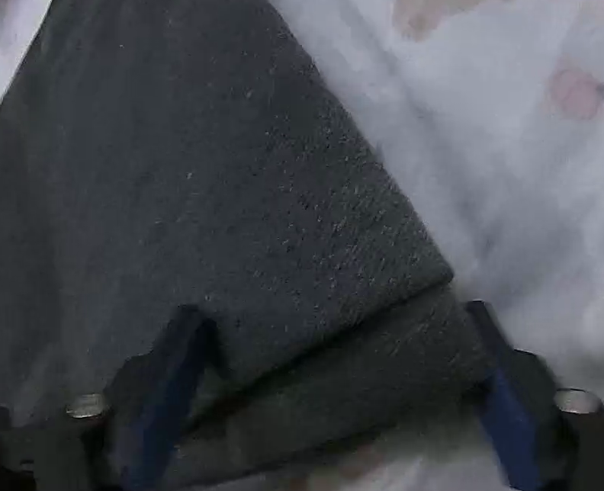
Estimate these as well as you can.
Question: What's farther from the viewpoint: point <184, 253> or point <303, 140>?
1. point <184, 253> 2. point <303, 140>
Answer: 1

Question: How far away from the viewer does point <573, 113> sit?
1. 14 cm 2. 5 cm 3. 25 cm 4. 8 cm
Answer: 4

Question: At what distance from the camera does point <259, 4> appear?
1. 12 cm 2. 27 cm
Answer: 1

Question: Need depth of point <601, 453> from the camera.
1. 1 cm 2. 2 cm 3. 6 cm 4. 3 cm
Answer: 3

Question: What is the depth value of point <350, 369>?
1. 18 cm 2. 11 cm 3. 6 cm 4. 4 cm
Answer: 2

